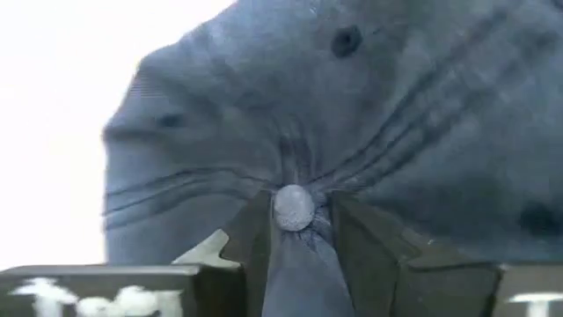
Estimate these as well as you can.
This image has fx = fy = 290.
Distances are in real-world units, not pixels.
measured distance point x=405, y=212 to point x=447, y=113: 0.041 meters
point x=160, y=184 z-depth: 0.152 meters
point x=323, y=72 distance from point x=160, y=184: 0.101 meters
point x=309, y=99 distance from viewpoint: 0.127 meters
